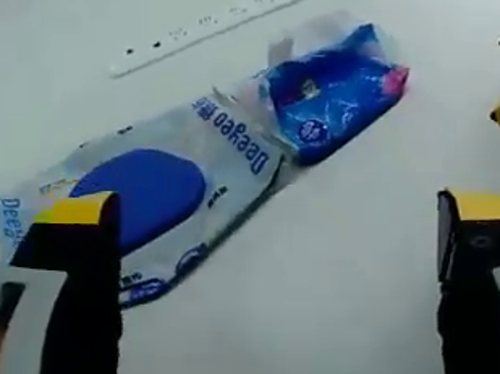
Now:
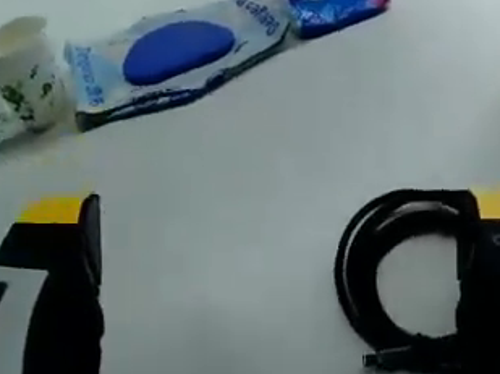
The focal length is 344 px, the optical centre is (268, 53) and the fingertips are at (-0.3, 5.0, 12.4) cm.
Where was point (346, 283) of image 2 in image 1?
out of view
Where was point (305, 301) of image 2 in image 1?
out of view
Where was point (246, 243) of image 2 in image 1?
out of view
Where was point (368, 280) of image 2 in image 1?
out of view
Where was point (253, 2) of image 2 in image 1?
[224, 114]
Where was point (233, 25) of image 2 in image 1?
[200, 155]
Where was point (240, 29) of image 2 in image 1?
[211, 164]
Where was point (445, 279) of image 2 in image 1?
out of view
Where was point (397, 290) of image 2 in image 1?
out of view
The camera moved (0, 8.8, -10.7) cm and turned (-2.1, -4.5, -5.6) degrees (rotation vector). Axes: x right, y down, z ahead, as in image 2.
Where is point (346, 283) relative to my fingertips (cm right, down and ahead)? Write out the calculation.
Match in image 1: out of view, so can't triangulate
Estimated depth: about 14.7 cm
Right of the camera: about 4.1 cm
Down from the camera: about 12.0 cm
From the fingertips = (right, down, depth) - fingertips = (4.1, 12.0, 14.7) - (-0.3, 5.0, 12.4) = (4.4, 7.0, 2.3) cm
Between the fingers? no
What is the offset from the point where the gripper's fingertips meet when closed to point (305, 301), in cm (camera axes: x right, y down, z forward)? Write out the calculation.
Match in image 1: out of view, so can't triangulate
Estimated depth: about 14.5 cm
Right of the camera: about 1.9 cm
Down from the camera: about 13.0 cm
From the fingertips = (right, down, depth) - fingertips = (1.9, 13.0, 14.5) - (-0.3, 5.0, 12.4) = (2.2, 8.0, 2.1) cm
Between the fingers? no
